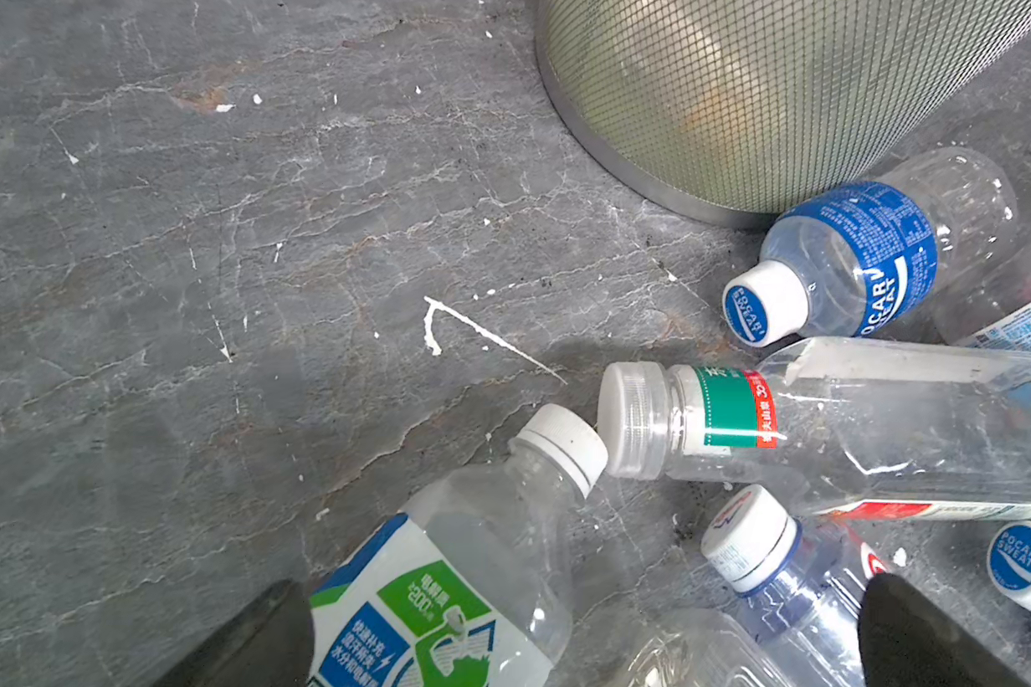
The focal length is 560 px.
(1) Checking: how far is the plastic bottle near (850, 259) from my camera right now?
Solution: 9.2 inches
